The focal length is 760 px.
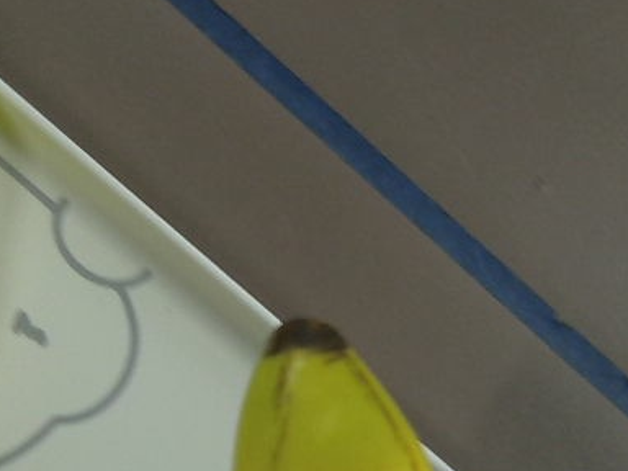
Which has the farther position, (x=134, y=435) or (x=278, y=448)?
(x=134, y=435)

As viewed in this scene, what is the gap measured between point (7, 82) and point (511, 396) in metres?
0.172

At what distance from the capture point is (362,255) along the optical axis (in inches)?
8.89

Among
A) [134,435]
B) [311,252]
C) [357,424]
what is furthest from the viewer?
[311,252]

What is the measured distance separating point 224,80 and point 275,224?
45 mm

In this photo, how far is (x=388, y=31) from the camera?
0.786 ft

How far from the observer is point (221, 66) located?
22.7 cm

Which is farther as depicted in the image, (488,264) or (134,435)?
(488,264)

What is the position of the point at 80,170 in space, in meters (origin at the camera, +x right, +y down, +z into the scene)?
(-0.064, -0.018, 0.207)

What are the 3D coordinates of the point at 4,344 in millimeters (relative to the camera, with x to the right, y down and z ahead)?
(-83, 29, 199)

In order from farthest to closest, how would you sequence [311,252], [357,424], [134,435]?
[311,252] > [134,435] > [357,424]

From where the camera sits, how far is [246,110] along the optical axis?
22.6 cm

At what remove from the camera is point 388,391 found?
22.0cm

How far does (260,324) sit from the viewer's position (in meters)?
0.209

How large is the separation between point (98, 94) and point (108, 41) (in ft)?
0.052

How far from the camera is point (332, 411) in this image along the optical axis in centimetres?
11.5

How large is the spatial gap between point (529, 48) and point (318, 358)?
164 mm

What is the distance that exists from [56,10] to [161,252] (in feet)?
0.249

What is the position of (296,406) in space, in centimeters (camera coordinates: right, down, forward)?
(-0.3, 2.7, 11.7)

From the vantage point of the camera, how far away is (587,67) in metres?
0.253

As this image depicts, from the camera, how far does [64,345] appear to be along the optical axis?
0.202 metres

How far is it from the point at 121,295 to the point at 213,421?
43 mm

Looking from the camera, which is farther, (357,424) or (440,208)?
(440,208)
